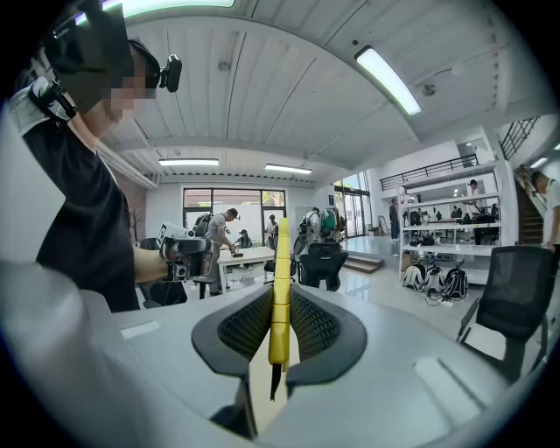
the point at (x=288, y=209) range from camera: 4.7 m
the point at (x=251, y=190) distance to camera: 4.5 m
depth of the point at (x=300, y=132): 2.1 m
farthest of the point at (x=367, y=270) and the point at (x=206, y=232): The point at (x=367, y=270)
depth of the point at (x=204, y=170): 3.3 m
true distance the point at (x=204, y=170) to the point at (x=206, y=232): 2.2 m
